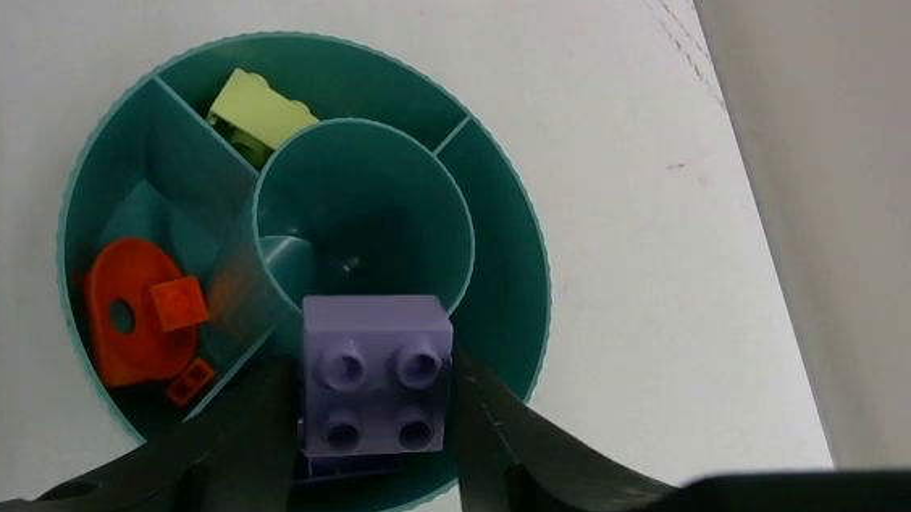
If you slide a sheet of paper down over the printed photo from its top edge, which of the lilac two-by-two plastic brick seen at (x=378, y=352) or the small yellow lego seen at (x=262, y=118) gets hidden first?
the small yellow lego
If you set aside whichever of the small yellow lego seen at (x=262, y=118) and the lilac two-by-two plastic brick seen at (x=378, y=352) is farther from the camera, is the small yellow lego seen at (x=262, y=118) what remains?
no
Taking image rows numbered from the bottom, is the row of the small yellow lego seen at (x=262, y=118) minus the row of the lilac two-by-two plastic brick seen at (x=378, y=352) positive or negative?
positive
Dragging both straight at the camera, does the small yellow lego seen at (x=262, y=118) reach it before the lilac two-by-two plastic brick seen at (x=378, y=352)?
no
